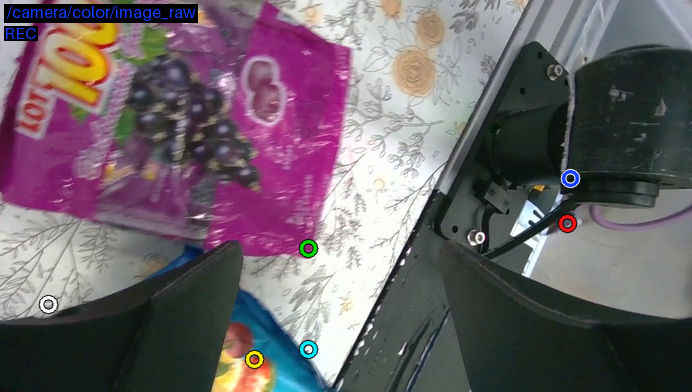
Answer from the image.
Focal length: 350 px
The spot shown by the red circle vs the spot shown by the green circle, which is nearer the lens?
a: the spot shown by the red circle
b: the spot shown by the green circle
b
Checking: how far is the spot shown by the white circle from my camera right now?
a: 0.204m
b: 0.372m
a
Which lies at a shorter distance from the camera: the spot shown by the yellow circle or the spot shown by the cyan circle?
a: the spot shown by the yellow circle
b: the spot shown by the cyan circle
a
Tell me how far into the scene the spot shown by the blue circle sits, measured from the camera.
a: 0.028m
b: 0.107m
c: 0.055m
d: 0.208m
d
